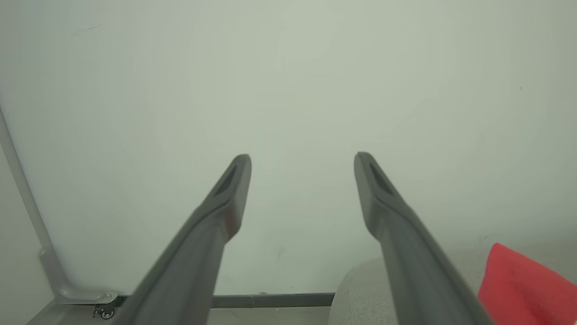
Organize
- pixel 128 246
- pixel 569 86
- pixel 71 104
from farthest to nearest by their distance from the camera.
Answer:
pixel 128 246, pixel 71 104, pixel 569 86

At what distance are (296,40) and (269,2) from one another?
10.2 centimetres

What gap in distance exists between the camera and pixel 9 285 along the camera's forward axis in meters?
0.723

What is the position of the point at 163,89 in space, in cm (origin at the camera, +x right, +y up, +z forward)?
(-32.1, 18.8, 66.0)

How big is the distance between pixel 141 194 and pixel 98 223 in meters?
0.197

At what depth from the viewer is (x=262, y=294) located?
84.8 centimetres

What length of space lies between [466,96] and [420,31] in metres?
0.187

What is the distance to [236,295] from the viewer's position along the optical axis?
33.80 inches

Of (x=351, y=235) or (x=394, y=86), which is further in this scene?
(x=351, y=235)

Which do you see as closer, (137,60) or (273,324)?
(137,60)

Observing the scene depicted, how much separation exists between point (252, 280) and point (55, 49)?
854 mm

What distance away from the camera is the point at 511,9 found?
524mm

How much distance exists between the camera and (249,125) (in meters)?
0.671

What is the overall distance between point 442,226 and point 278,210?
456 millimetres

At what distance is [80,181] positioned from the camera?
77.3 cm

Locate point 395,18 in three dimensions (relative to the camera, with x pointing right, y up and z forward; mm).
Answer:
(232, 314, 553)

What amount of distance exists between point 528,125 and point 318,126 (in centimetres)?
50.2

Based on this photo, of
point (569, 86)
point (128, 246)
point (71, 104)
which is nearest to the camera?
point (569, 86)

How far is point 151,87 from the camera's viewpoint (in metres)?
0.661

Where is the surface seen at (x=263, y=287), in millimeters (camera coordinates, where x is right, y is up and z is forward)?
(-78, -394, 839)

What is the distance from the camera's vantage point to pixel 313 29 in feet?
1.897

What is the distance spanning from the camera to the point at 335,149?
0.673 meters

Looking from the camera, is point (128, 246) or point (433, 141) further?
point (128, 246)
